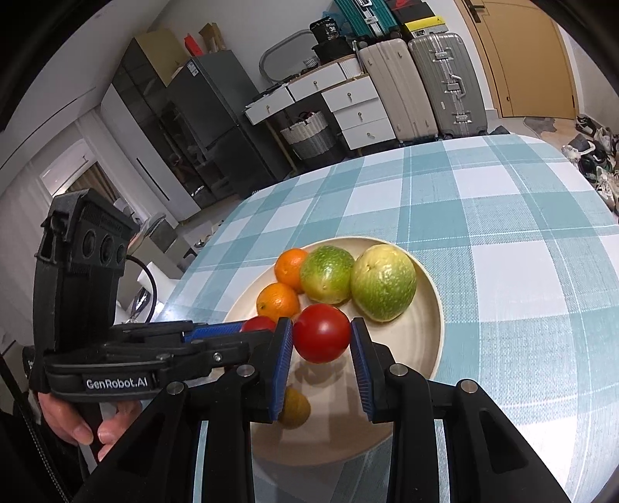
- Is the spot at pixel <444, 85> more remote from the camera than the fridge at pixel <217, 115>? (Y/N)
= N
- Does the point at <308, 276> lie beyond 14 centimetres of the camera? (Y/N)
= Y
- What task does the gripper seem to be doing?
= Picking up or placing a round red item
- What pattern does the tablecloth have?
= Checkered
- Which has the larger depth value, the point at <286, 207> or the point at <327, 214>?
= point at <286, 207>
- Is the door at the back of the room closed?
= Yes, the door at the back is closed.
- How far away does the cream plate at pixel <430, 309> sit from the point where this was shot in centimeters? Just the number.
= 15.2
